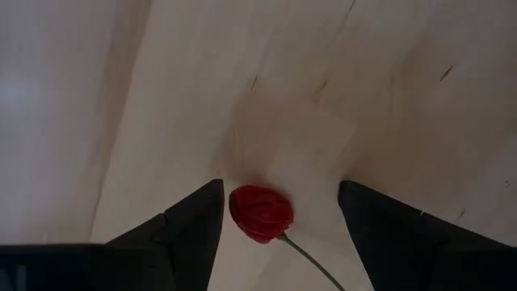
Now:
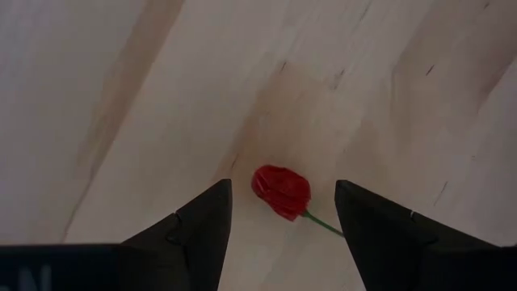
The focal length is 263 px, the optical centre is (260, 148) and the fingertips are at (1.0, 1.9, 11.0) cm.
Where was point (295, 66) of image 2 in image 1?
[268, 81]
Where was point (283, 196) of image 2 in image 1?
[258, 222]
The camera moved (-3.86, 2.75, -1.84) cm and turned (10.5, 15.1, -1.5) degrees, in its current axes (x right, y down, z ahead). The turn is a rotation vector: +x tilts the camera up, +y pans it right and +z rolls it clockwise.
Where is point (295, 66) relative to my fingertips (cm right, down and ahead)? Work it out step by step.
In image 1: (268, 81)
Lens distortion: small
Corrected for the turn = (268, 81) rotated by (-10.5, -15.1, 1.5) degrees = (199, 129)
Parallax in x = 199 - 295 = -96 px
Pixels from centre = 199 - 260 = -61 px
Depth = (focal length · move right - pixels from centre · move ahead) / parallax = (263 · (-3.86) - (-61) · (-1.84)) / (-96) = (-1015.18 - 112.24) / (-96) = -1127.42 / (-96) = 11.7 cm
Right of the camera = (x - centre x) · depth / focal length = (295 - 260) · 11.7 / 263 = 1.6 cm
Down from the camera = (y - centre y) · depth / focal length = (66 - 148) · 11.7 / 263 = -3.6 cm
Offset = (right, down, depth) - fingertips = (1.6, -3.6, 11.7) - (1.0, 1.9, 11.0) = (0.6, -5.5, 0.7) cm
Is that point where the fingertips would close? no
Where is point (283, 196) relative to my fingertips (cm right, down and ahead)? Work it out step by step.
In image 1: (258, 222)
Lens distortion: small
Corrected for the turn = (258, 222) rotated by (-10.5, -15.1, 1.5) degrees = (181, 281)
Parallax in x = 181 - 283 = -102 px
Pixels from centre = 181 - 260 = -79 px
Depth = (focal length · move right - pixels from centre · move ahead) / parallax = (263 · (-3.86) - (-79) · (-1.84)) / (-102) = (-1015.18 - 145.36) / (-102) = -1160.54 / (-102) = 11.4 cm
Right of the camera = (x - centre x) · depth / focal length = (283 - 260) · 11.4 / 263 = 1.0 cm
Down from the camera = (y - centre y) · depth / focal length = (196 - 148) · 11.4 / 263 = 2.1 cm
Offset = (right, down, depth) - fingertips = (1.0, 2.1, 11.4) - (1.0, 1.9, 11.0) = (0.0, 0.2, 0.4) cm
Is that point where the fingertips would close? yes
